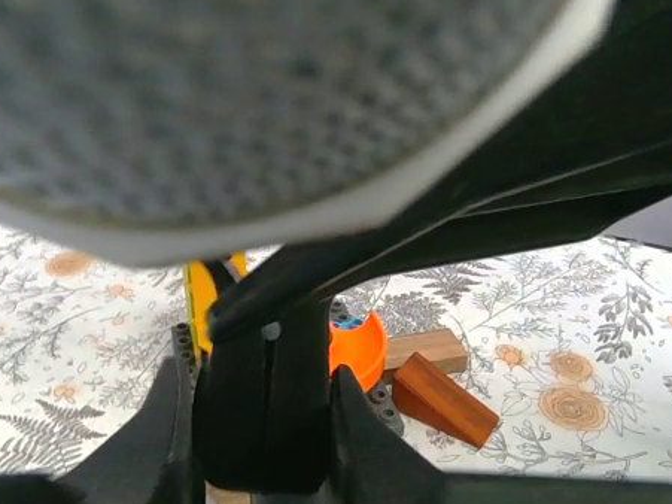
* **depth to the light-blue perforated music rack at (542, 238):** light-blue perforated music rack not visible
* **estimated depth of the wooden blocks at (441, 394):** 38.8 centimetres
